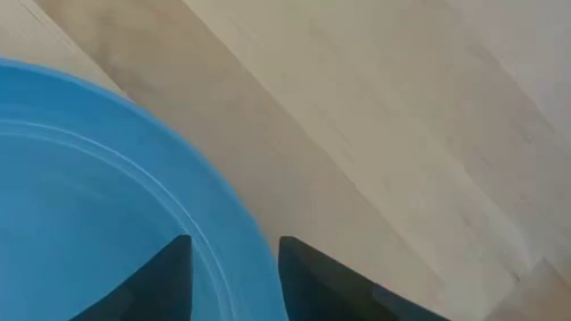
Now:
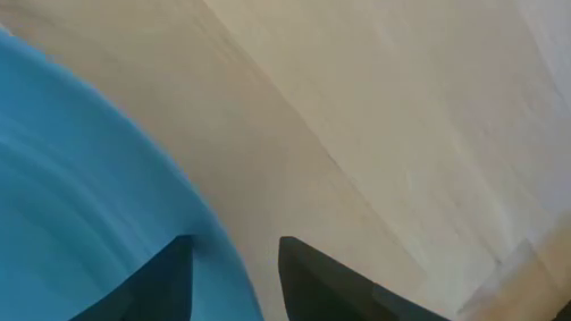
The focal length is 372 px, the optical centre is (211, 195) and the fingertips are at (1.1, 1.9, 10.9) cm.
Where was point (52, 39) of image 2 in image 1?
[154, 101]
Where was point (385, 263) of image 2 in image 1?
[406, 273]
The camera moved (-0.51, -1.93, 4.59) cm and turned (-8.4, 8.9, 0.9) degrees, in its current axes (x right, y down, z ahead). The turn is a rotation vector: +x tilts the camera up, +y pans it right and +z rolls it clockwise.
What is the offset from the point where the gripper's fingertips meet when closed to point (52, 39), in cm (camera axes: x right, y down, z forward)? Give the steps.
In image 1: (154, 101)
Lens distortion: small
Without the rotation = (154, 101) rotated by (8.4, -8.9, -0.9) degrees = (86, 37)
Shift in x = 86 - 52 = 34 px
Pixels from centre = 86 - 211 = -125 px
Depth = (focal length * move right - pixels from centre * move ahead) / shift = (372 * (-0.51) - (-125) * 4.59) / 34 = (-189.72 - (-573.75)) / 34 = 384.03 / 34 = 11.3 cm
Right of the camera = (x - centre x) * depth / focal length = (52 - 211) * 11.3 / 372 = -4.8 cm
Down from the camera = (y - centre y) * depth / focal length = (39 - 195) * 11.3 / 372 = -4.7 cm
From the fingertips = (right, down, depth) - fingertips = (-4.8, -4.7, 11.3) - (1.1, 1.9, 10.9) = (-5.9, -6.6, 0.4) cm
Between the fingers? no
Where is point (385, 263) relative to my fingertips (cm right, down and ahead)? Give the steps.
In image 1: (406, 273)
Lens distortion: small
Without the rotation = (406, 273) rotated by (8.4, -8.9, -0.9) degrees = (335, 212)
Shift in y = 212 - 263 = -51 px
Pixels from centre = 212 - 195 = 17 px
Depth = (focal length * move down - pixels from centre * move ahead) / shift = (372 * (-1.93) - 17 * 4.59) / (-51) = (-717.96 - 78.03) / (-51) = -795.99 / (-51) = 15.6 cm
Right of the camera = (x - centre x) * depth / focal length = (385 - 211) * 15.6 / 372 = 7.3 cm
Down from the camera = (y - centre y) * depth / focal length = (263 - 195) * 15.6 / 372 = 2.9 cm
From the fingertips = (right, down, depth) - fingertips = (7.3, 2.9, 15.6) - (1.1, 1.9, 10.9) = (6.2, 1.0, 4.7) cm
Between the fingers? no
